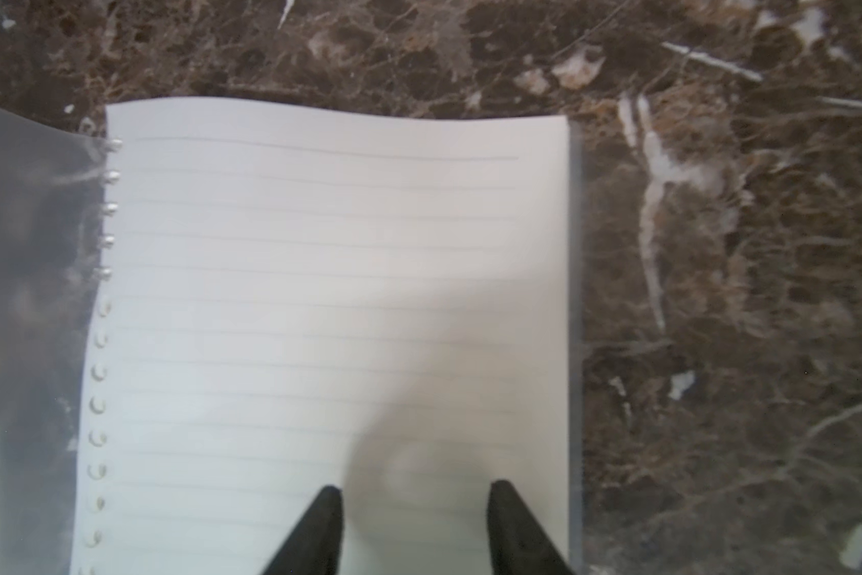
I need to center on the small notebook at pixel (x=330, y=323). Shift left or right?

left

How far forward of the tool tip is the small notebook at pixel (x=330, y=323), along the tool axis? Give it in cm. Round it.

3

